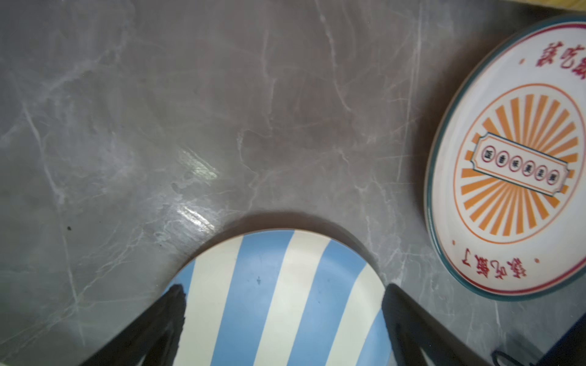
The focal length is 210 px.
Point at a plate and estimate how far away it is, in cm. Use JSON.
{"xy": [505, 192], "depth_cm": 17.4}
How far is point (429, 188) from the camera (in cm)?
14.3
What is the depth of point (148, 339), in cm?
6.8
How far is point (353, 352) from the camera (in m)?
0.191
